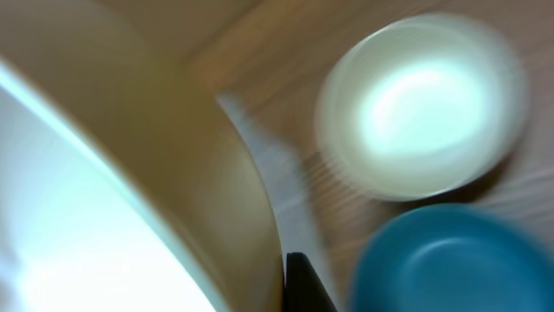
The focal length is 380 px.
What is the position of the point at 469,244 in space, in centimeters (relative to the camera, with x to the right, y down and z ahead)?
(17.4, 7.9, 34.3)

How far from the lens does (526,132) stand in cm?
33.8

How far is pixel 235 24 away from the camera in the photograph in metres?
0.576

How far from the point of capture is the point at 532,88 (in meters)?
0.341

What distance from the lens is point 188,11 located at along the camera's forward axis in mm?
557

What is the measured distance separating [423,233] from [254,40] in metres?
0.356

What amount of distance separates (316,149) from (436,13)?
0.201 meters

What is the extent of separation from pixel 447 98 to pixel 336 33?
0.543ft

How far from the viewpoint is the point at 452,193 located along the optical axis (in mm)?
365

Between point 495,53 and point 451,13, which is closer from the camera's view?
point 495,53

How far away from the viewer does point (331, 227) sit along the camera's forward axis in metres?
0.425

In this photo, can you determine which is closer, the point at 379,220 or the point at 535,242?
the point at 535,242

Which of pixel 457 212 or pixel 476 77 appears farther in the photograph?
pixel 476 77

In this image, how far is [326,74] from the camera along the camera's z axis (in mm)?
466

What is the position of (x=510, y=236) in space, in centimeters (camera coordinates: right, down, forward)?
(19.6, 6.7, 31.8)

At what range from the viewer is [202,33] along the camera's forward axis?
23.81 inches

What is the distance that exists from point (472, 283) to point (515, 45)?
0.226 metres

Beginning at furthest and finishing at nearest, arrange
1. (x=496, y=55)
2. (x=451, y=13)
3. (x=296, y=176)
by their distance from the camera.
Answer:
(x=296, y=176), (x=451, y=13), (x=496, y=55)

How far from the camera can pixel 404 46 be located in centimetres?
37.8

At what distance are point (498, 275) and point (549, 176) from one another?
95 mm

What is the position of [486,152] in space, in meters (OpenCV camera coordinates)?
(0.196, -0.003, 0.352)

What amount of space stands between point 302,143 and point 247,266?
403 mm

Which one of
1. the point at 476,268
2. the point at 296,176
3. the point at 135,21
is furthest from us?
the point at 135,21
